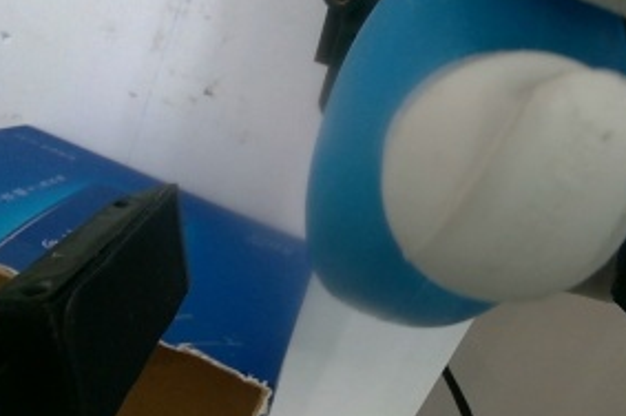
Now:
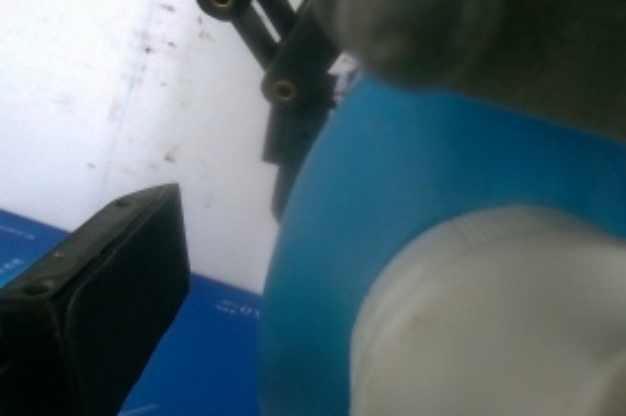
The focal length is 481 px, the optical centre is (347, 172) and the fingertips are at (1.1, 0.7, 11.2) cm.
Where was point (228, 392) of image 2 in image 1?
[259, 313]
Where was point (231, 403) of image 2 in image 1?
[261, 322]
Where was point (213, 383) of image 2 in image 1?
[244, 304]
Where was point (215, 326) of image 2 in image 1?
[247, 255]
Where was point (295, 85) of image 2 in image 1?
out of view
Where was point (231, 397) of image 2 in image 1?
[261, 317]
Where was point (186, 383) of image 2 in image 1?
[220, 301]
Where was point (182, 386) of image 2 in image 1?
[216, 302]
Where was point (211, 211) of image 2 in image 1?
[246, 147]
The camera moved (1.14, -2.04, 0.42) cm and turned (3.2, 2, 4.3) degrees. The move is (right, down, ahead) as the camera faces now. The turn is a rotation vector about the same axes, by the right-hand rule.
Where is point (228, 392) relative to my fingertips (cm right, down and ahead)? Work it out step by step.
In image 1: (259, 313)
Lens distortion: small
With the camera's turn undone = (259, 313) rotated by (-3.2, -2, -4.3) degrees = (252, 351)
Disparity in y = 351 - 392 = -41 px
Pixels from centre = 351 - 172 = 179 px
Depth = (focal length * move down - pixels from centre * move ahead) / disparity = (481 * (-2.04) - 179 * 0.42) / (-41) = (-981.24 - 75.18) / (-41) = -1056.42 / (-41) = 25.8 cm
Right of the camera: about -6.4 cm
Down from the camera: about 12.0 cm
From the fingertips = (right, down, depth) - fingertips = (-6.4, 12.0, 25.8) - (1.1, 0.7, 11.2) = (-7.5, 11.3, 14.6) cm
Would the fingertips close on that exact spot? no
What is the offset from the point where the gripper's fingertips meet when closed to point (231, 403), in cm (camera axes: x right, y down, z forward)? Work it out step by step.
In image 1: (261, 322)
Lens distortion: small
With the camera's turn undone = (261, 322) rotated by (-3.2, -2, -4.3) degrees = (255, 360)
Disparity in y = 360 - 403 = -43 px
Pixels from centre = 360 - 172 = 188 px
Depth = (focal length * move down - pixels from centre * move ahead) / disparity = (481 * (-2.04) - 188 * 0.42) / (-43) = (-981.24 - 78.96) / (-43) = -1060.2 / (-43) = 24.7 cm
Right of the camera = (x - centre x) * depth / focal length = (231 - 347) * 24.7 / 481 = -6.0 cm
Down from the camera = (y - centre y) * depth / focal length = (403 - 172) * 24.7 / 481 = 11.9 cm
From the fingertips = (right, down, depth) - fingertips = (-6.0, 11.9, 24.7) - (1.1, 0.7, 11.2) = (-7.1, 11.2, 13.5) cm
Would the fingertips close on that exact spot? no
